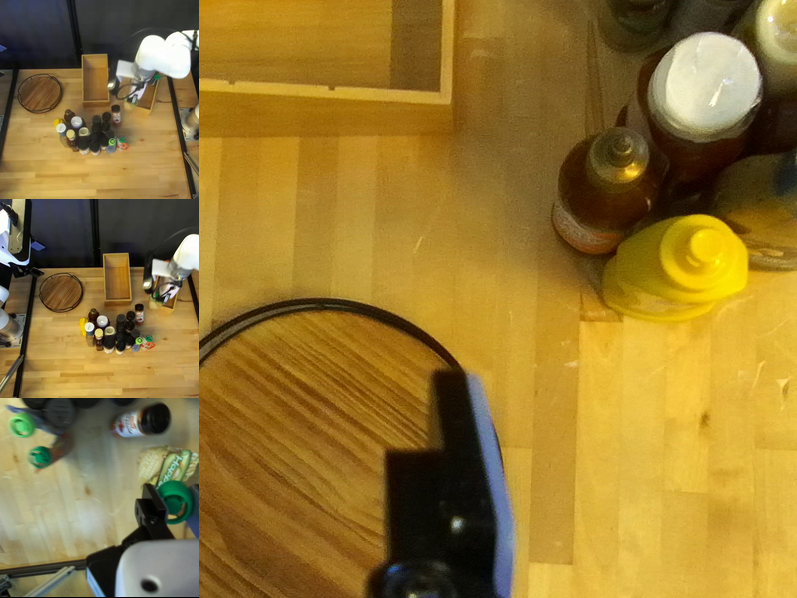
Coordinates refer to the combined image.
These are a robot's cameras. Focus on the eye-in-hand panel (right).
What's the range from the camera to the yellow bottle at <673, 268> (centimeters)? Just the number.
53.8

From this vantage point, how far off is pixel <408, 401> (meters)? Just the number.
0.640

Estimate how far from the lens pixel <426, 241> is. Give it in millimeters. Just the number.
678

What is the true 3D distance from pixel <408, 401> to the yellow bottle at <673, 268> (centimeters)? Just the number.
19.9

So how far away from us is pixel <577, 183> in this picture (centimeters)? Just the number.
56.2

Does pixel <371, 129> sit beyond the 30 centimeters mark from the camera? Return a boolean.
true

